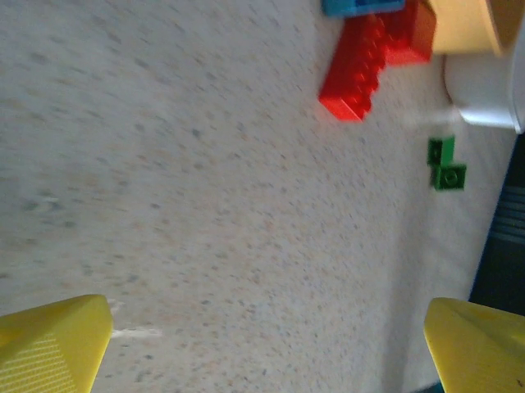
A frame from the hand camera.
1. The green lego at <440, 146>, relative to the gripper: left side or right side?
That's right.
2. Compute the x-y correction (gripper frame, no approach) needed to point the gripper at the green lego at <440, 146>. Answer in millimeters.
Go 192 millimeters right and 39 millimeters down.
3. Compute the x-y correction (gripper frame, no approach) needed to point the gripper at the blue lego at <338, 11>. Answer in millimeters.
Move the gripper 42 millimeters right and 85 millimeters up.
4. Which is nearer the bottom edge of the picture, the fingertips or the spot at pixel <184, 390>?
The spot at pixel <184, 390> is nearer the bottom of the picture than the fingertips.
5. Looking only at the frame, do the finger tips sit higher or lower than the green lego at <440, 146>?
In the frame, the finger tips appear lower than the green lego at <440, 146>.
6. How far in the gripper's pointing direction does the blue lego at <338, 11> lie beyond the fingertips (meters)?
Something like 0.153 meters.
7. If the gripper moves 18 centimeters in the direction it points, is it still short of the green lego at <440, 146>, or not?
yes
